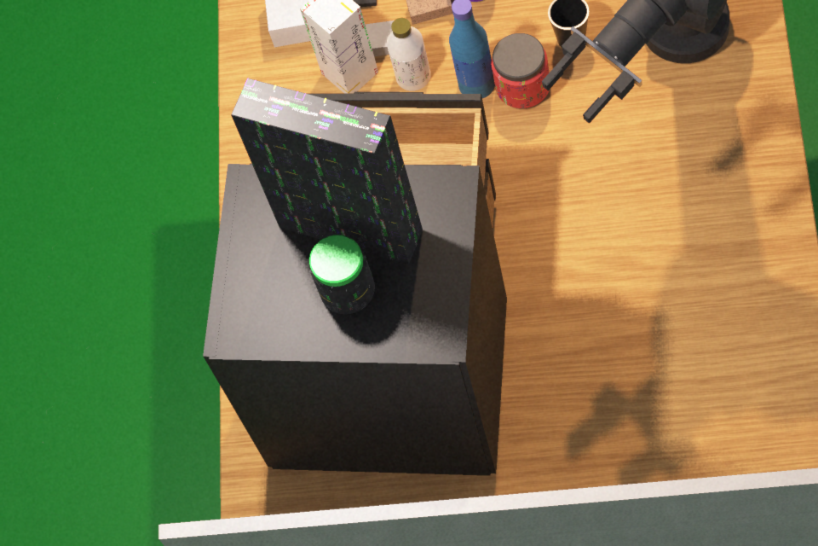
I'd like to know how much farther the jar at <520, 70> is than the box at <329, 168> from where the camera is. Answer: around 2.2ft
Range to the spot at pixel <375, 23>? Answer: around 10.6ft
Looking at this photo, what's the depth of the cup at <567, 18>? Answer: around 10.5ft
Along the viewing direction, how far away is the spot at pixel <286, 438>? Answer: around 9.3ft
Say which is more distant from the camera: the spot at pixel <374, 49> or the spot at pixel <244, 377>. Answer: the spot at pixel <374, 49>
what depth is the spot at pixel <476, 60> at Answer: around 10.1ft
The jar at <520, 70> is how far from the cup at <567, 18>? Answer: around 0.6ft
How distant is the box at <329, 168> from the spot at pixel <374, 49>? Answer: around 2.8ft
